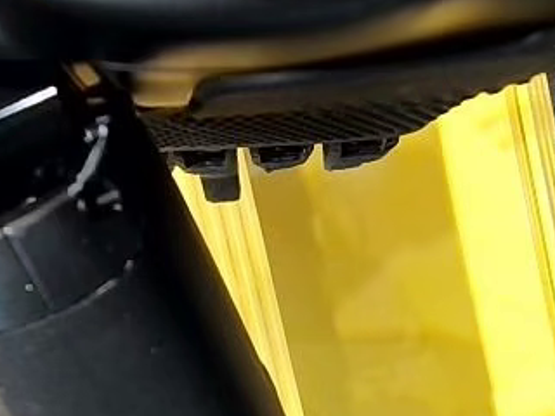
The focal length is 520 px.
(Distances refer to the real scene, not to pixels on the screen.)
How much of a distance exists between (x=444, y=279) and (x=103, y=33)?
581 mm

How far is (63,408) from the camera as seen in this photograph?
74 millimetres

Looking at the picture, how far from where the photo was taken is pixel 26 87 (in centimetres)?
6.9

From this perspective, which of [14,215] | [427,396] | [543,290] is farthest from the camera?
[427,396]

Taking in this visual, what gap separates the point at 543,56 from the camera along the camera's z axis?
0.087 meters

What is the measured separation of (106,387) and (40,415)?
12mm

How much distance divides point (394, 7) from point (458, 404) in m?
0.621

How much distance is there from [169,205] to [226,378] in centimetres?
3.1

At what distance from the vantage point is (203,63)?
2.96 inches

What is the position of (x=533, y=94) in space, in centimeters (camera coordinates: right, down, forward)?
(23.1, -10.0, 53.0)

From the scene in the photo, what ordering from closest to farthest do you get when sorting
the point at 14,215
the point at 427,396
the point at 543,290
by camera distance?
the point at 14,215
the point at 543,290
the point at 427,396

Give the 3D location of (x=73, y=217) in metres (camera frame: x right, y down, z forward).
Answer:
(-0.028, 0.001, 0.069)

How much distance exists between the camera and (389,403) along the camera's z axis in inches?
26.41

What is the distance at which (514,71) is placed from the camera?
9.1cm

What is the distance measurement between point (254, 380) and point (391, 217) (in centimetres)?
56.1

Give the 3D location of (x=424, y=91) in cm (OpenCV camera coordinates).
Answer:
(2.4, -1.9, 9.3)

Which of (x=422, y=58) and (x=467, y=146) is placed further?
(x=467, y=146)

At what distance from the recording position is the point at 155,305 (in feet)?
0.244

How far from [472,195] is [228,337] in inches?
20.45

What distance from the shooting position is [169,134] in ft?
0.337

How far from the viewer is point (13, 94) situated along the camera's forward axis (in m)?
0.070

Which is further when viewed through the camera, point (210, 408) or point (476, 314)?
point (476, 314)
